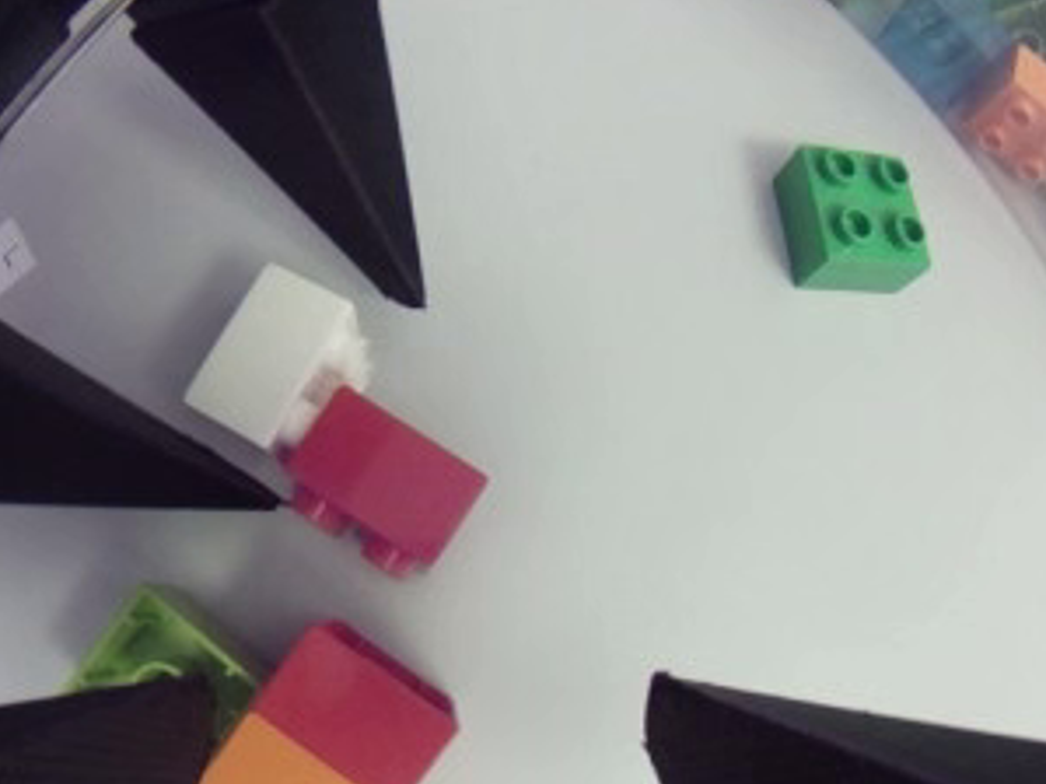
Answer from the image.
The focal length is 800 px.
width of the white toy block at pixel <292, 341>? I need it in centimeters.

2.3 cm

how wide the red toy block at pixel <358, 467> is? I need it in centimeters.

2.0 cm

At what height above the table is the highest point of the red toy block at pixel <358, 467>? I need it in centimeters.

3.2 cm

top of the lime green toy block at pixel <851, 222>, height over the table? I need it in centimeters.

2.3 cm

